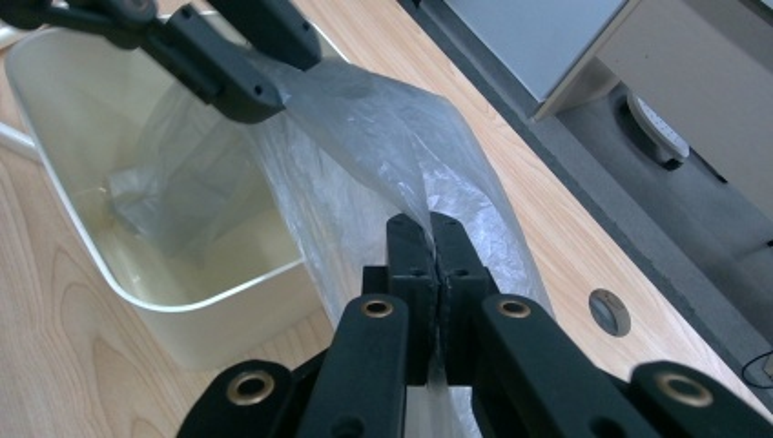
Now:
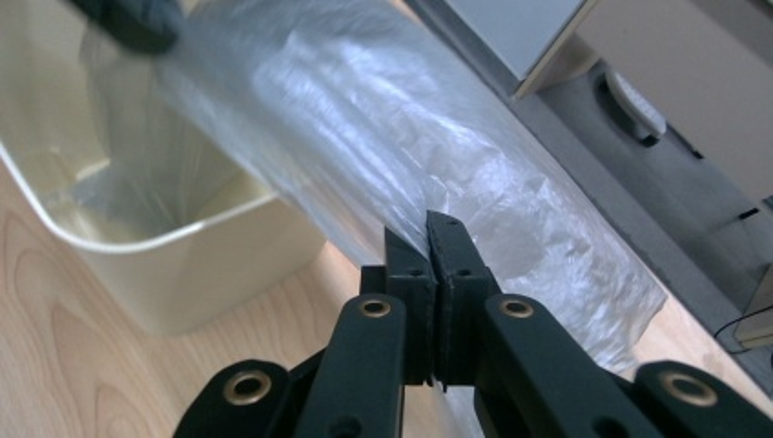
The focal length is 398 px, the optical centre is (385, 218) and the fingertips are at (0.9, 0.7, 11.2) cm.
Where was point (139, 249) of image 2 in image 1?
[191, 309]
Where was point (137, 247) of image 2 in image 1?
[190, 307]
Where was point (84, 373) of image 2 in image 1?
[122, 405]
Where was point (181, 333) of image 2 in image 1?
[212, 367]
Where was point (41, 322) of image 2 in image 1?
[83, 354]
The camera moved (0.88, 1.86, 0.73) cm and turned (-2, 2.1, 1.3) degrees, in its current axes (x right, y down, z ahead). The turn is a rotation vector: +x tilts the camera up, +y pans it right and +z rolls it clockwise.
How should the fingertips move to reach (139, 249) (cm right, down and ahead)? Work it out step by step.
Match in image 1: (191, 309)
Lens distortion: small
With the camera's turn undone = (191, 309) rotated by (2, -2.1, -1.3) degrees = (176, 301)
Shift in y = 301 - 249 = 52 px
Pixels from centre = 301 - 218 = 83 px
Depth = (focal length · move down - pixels from centre · move ahead) / shift = (398 · 1.86 - 83 · 0.73) / 52 = (740.28 - 60.59) / 52 = 679.69 / 52 = 13.1 cm
Right of the camera = (x - centre x) · depth / focal length = (139 - 385) · 13.1 / 398 = -8.1 cm
Down from the camera = (y - centre y) · depth / focal length = (249 - 218) · 13.1 / 398 = 1.0 cm
From the fingertips = (right, down, depth) - fingertips = (-8.1, 1.0, 13.1) - (0.9, 0.7, 11.2) = (-9.0, 0.3, 1.9) cm
Between the fingers? no
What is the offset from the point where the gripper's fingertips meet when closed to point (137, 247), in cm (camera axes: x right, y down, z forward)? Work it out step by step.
Match in image 1: (190, 307)
Lens distortion: small
With the camera's turn undone = (190, 307) rotated by (2, -2.1, -1.3) degrees = (175, 299)
Shift in y = 299 - 247 = 52 px
Pixels from centre = 299 - 218 = 81 px
Depth = (focal length · move down - pixels from centre · move ahead) / shift = (398 · 1.86 - 81 · 0.73) / 52 = (740.28 - 59.13) / 52 = 681.15 / 52 = 13.1 cm
Right of the camera = (x - centre x) · depth / focal length = (137 - 385) · 13.1 / 398 = -8.2 cm
Down from the camera = (y - centre y) · depth / focal length = (247 - 218) · 13.1 / 398 = 1.0 cm
From the fingertips = (right, down, depth) - fingertips = (-8.2, 1.0, 13.1) - (0.9, 0.7, 11.2) = (-9.1, 0.3, 1.9) cm
Between the fingers? no
